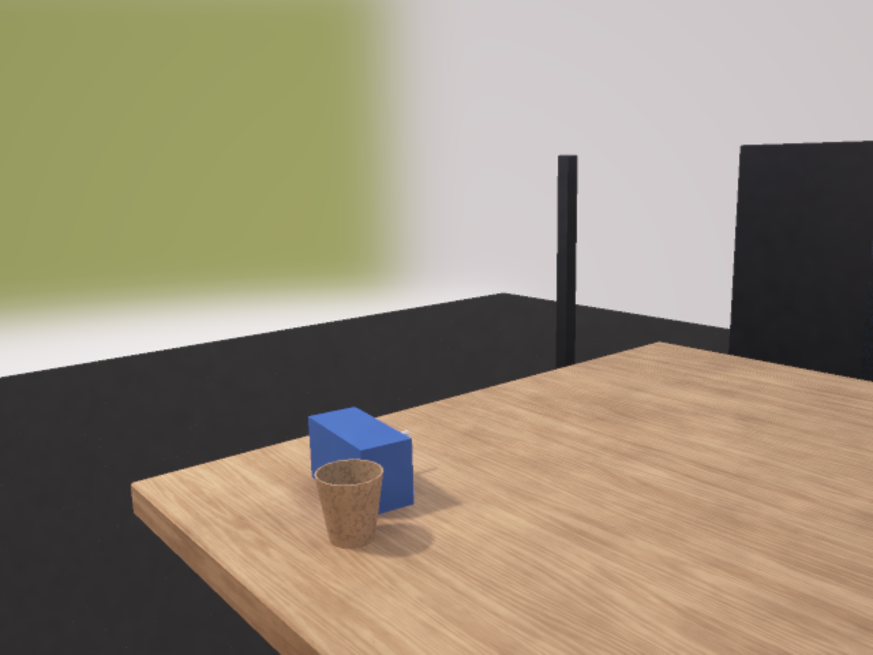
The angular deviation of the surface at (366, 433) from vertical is 90 deg.
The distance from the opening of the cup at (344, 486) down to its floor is 5 cm.
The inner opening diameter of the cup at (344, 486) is 5 cm.
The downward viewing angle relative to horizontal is 12 deg.
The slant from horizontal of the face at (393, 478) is 90 deg.
